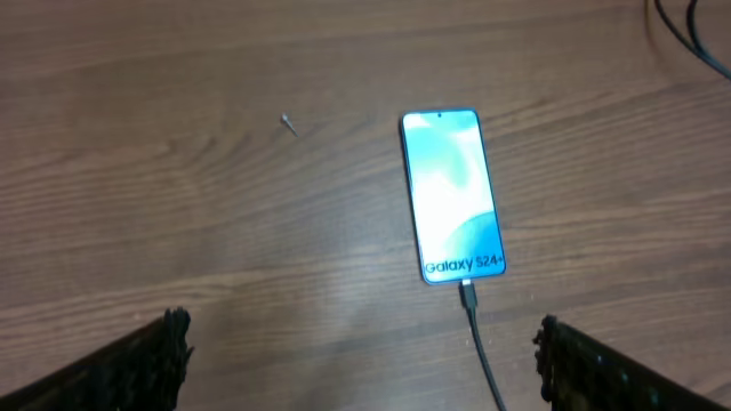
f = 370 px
Prompt: How far would I have to move to get from the surface at x=33, y=204 to the surface at x=246, y=66 in a straight line? Reply in plain English.
Response: Roughly 213 millimetres in a straight line.

Prompt: Compared with the surface at x=664, y=143, is the surface at x=33, y=204 farther from the camera? True or false?
Response: false

Prompt: Depth-wise, which is further back, the surface at x=136, y=314 or the surface at x=246, y=66? Reply in plain English.
Response: The surface at x=246, y=66, by depth.

Prompt: What distance is the surface at x=264, y=121 from the camera at? Reply in plain English.
Response: The depth is 340 millimetres.

Prompt: Report the depth value at the surface at x=167, y=135. Reply in plain English.
Response: It's about 328 millimetres away.

Prompt: Tell me how far into the scene the surface at x=557, y=353 sits, measured from the camera. Reply in plain English.
Response: Close to 89 millimetres.

